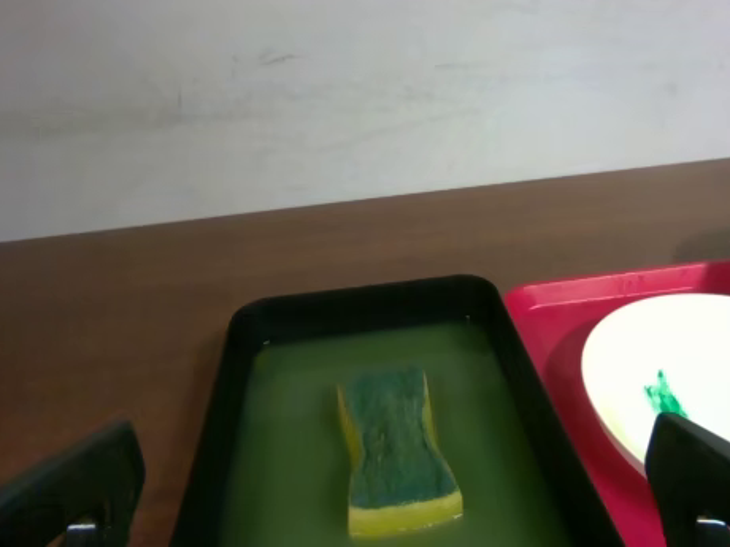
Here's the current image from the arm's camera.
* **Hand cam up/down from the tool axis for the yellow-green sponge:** Down.
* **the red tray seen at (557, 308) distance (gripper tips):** 33.2 centimetres.
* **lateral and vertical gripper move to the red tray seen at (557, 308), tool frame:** Right 12.4 centimetres and down 13.7 centimetres.
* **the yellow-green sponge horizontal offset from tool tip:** Right 0.4 centimetres.
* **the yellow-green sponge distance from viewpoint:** 24.3 centimetres.
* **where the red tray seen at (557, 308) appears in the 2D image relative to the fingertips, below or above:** Above.
